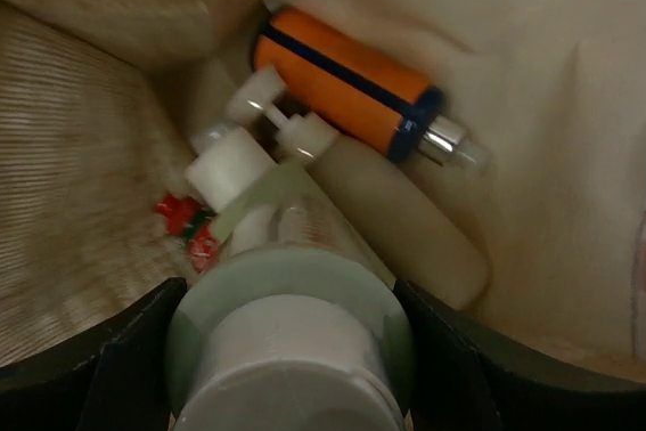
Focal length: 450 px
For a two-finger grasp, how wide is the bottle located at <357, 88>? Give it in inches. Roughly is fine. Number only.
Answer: 2
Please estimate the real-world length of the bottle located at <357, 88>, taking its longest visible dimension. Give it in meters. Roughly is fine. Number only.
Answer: 0.17
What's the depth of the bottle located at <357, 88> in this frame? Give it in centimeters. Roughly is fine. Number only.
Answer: 28
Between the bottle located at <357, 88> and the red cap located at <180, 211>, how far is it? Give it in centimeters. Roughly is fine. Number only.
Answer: 14
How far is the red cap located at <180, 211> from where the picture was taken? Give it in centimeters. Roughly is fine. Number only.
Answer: 29
